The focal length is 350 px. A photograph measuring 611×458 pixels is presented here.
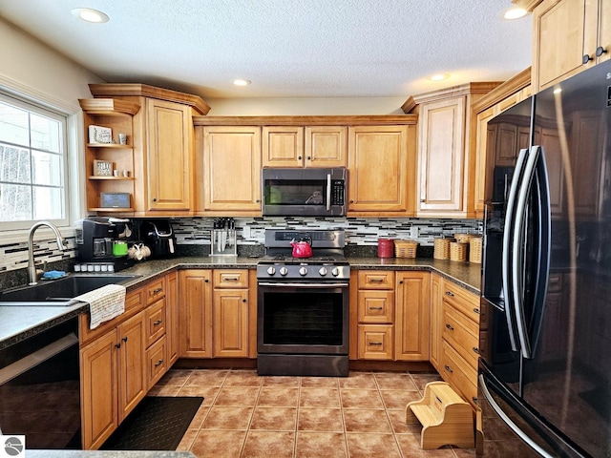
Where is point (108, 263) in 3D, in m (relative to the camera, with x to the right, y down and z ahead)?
(-1.43, 0.25, 2.57)

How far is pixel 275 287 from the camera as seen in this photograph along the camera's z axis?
293 centimetres

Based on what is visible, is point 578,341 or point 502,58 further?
point 502,58

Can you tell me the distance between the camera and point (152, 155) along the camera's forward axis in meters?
2.96

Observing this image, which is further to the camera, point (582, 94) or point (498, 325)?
point (498, 325)

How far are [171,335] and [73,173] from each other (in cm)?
148

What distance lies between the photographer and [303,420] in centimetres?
233

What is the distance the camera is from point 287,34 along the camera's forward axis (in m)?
2.20

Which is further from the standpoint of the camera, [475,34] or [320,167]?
[320,167]

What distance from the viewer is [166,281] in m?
2.78

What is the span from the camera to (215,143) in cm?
327

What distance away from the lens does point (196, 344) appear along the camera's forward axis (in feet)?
9.97

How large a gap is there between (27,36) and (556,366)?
3.21 meters

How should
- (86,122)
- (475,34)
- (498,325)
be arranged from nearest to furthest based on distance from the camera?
(498,325) → (475,34) → (86,122)

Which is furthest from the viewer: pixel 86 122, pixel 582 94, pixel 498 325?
pixel 86 122

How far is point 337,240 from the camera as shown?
3.48 meters

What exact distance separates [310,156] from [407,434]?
2.29m

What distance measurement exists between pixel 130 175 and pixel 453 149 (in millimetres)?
2689

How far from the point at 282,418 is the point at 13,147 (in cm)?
245

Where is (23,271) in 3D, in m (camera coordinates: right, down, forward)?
(-1.72, 0.26, 2.15)

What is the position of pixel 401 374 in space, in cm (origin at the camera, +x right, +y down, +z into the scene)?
(82, 125, 302)

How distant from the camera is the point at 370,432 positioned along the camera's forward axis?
2.21 metres

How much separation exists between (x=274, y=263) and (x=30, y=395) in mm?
1791
